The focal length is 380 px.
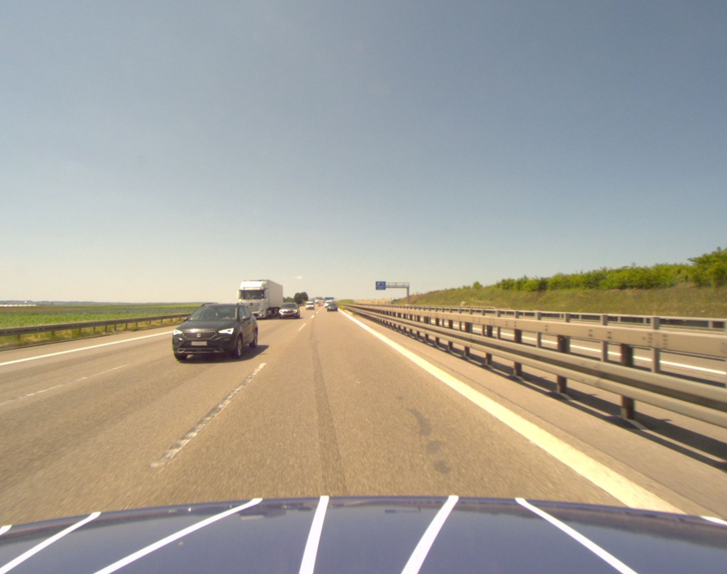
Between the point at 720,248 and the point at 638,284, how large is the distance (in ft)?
23.9

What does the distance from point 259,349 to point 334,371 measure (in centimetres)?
543

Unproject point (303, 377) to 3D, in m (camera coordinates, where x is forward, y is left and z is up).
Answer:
(8.34, 1.39, -2.02)

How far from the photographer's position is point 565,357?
34.1ft

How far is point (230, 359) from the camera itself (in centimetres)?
1111

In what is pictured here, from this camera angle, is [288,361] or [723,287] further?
[723,287]

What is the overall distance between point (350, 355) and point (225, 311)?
4152 millimetres

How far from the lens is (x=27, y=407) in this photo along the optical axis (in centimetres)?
589

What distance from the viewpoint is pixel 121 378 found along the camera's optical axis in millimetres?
8335

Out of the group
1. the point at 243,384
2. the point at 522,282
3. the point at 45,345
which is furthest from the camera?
the point at 522,282

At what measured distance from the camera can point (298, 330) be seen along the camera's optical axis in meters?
21.6

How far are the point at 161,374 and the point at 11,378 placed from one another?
3.71 meters

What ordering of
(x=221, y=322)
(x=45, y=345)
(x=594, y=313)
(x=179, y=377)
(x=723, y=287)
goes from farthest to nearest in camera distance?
(x=594, y=313) → (x=723, y=287) → (x=45, y=345) → (x=221, y=322) → (x=179, y=377)

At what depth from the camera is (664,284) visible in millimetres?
39525

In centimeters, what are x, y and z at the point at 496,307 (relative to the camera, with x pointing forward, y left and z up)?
(5821, -1899, -316)

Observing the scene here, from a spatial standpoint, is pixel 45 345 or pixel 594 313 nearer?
pixel 45 345

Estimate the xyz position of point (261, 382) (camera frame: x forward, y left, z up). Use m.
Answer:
(7.81, 2.21, -2.02)

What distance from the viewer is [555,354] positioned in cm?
1192

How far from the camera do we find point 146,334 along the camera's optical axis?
20.9 meters

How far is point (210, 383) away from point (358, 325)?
1784 cm

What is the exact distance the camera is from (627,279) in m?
44.9

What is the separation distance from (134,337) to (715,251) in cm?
4678

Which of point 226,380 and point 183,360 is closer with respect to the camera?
point 226,380
